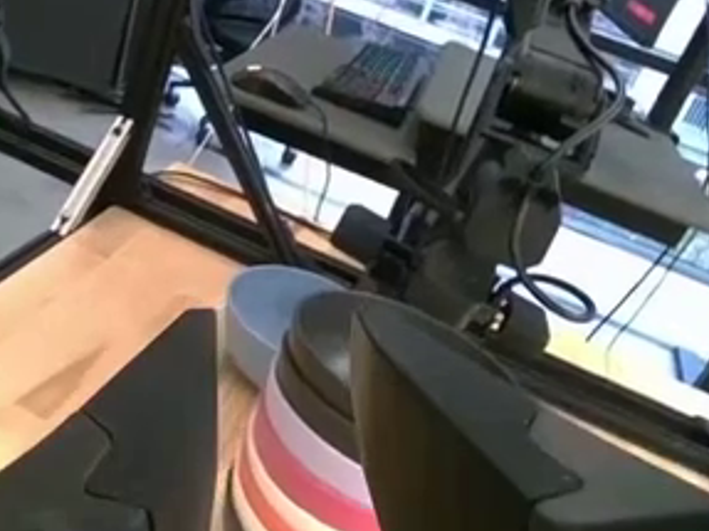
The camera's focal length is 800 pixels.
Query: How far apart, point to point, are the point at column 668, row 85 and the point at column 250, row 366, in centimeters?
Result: Just about 123.2 centimeters.
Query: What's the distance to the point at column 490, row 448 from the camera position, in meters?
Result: It's roughly 0.070 meters from the lens.
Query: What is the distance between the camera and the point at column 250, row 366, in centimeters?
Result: Somewhere near 69.0 centimeters.
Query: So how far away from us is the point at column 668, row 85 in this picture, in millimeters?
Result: I'd estimate 1623 millimeters.
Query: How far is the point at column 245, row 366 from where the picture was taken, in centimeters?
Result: Approximately 69.4 centimeters.
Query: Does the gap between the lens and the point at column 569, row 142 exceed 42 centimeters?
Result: Yep
